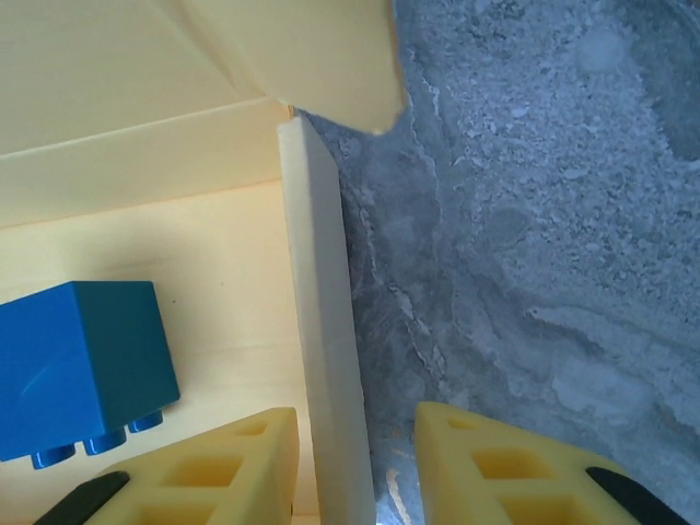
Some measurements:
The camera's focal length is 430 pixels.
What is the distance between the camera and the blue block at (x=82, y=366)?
Close to 0.103 metres.

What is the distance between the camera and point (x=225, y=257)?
Close to 0.131 metres.

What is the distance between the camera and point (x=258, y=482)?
Close to 0.063 metres.

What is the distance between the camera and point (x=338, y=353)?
Close to 0.097 metres.

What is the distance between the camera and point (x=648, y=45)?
Close to 0.115 metres.

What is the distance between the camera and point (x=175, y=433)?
Close to 0.132 metres.

